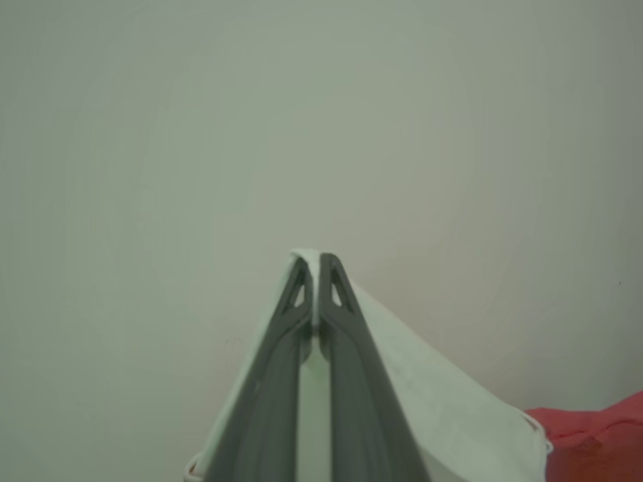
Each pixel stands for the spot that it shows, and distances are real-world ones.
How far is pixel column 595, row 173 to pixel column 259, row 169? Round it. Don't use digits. Twenty-two inches.
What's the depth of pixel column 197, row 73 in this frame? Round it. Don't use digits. Eleven inches.
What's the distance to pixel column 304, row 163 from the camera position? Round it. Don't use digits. Twelve inches.
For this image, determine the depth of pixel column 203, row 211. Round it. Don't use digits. Eleven inches.
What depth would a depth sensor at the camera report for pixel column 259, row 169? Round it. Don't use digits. Twelve inches.
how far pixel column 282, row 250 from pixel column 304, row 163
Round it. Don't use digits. Three inches.
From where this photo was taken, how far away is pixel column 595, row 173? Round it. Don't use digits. Twenty-one inches.
